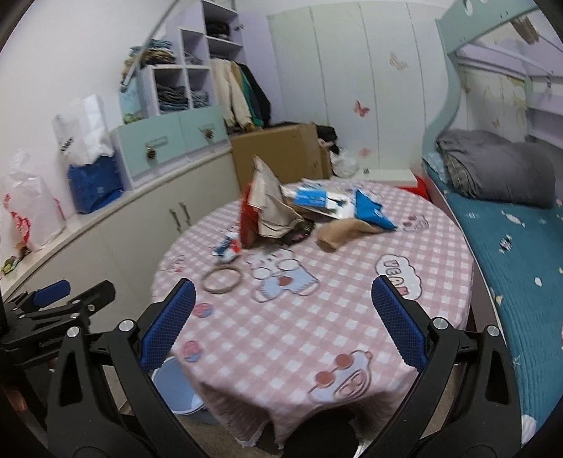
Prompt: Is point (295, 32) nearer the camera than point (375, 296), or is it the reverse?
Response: point (375, 296)

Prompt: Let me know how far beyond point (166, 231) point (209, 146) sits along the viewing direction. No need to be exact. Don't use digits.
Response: thirteen inches

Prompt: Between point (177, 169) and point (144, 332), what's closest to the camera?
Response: point (144, 332)

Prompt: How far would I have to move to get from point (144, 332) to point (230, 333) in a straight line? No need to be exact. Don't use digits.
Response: seven inches

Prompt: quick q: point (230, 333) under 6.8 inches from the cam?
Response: no

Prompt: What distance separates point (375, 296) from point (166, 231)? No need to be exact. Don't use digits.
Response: thirty-seven inches

